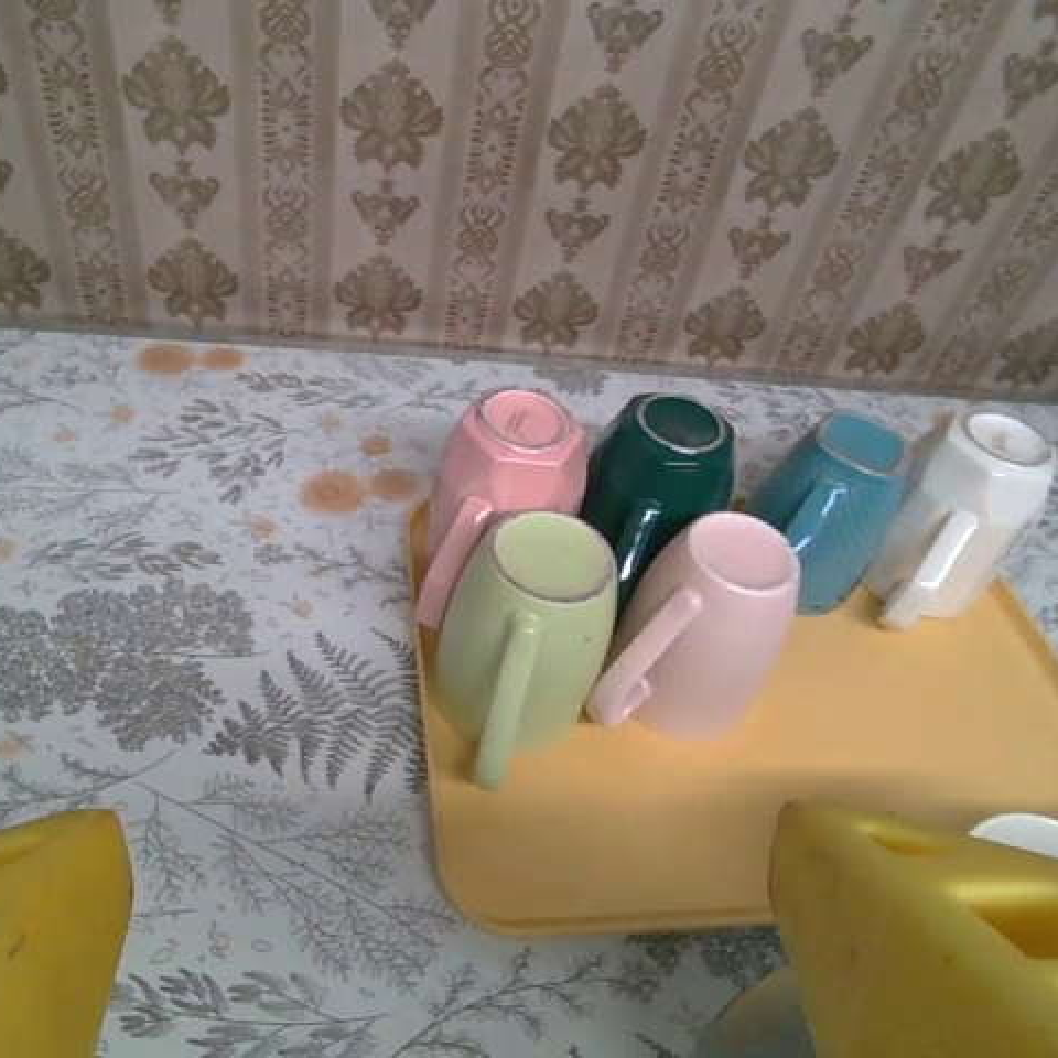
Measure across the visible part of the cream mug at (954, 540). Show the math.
Real size ≈ 12.4 cm
Edges: (926, 615), (1002, 415)
Size in pixels = √((1002 − 926)² + (615 − 415)²) = 214 px
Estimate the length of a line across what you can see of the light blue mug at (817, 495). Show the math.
Real size ≈ 7.2 cm
Edges: (781, 464), (878, 547)
Size in pixels = √((878 − 781)² + (547 − 464)²) = 128 px
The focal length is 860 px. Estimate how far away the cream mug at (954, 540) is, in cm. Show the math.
Depth = focal length × real size / size in pixels = 860 × 12.4 / 214 = 49.8 cm
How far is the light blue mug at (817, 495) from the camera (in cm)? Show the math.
Depth = focal length × real size / size in pixels = 860 × 7.2 / 128 = 48.4 cm
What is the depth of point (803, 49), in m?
0.554
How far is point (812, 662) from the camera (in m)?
0.490
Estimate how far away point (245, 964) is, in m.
0.350
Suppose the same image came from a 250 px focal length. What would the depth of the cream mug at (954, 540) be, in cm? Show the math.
Depth = focal length × real size / size in pixels = 250 × 12.4 / 214 = 14.5 cm
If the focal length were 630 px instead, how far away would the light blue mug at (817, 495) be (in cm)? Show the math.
Depth = focal length × real size / size in pixels = 630 × 7.2 / 128 = 35.4 cm
